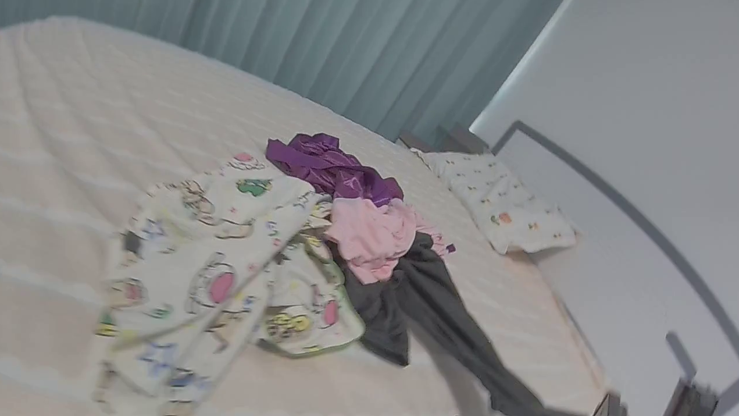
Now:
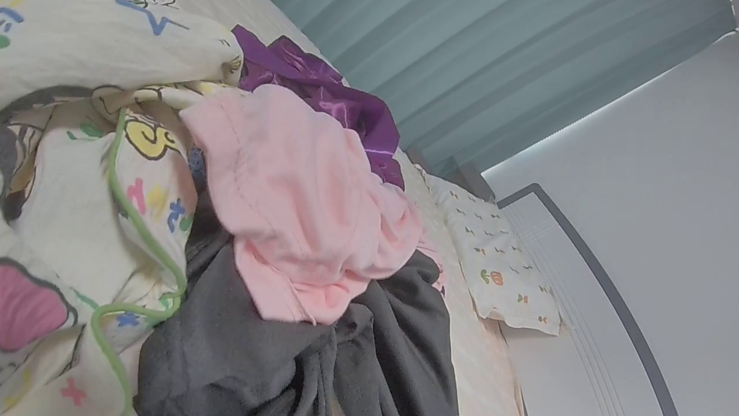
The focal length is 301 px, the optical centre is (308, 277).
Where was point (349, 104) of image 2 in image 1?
[358, 175]
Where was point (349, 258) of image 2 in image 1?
[385, 254]
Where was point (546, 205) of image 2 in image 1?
[532, 137]
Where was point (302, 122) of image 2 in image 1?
[352, 211]
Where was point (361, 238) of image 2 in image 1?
[387, 245]
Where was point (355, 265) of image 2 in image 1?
[388, 255]
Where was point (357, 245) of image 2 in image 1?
[386, 248]
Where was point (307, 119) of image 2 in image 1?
[352, 208]
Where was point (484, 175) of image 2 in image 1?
[472, 130]
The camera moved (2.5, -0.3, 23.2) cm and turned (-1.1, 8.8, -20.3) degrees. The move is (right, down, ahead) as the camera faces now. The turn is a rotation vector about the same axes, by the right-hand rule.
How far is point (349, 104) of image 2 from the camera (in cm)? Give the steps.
In image 1: (358, 175)
Lens distortion: too large to triangulate
Depth ≈ 22.3 cm
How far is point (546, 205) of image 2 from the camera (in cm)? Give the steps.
In image 1: (532, 137)
Lens distortion: too large to triangulate
Depth ≈ 105.5 cm
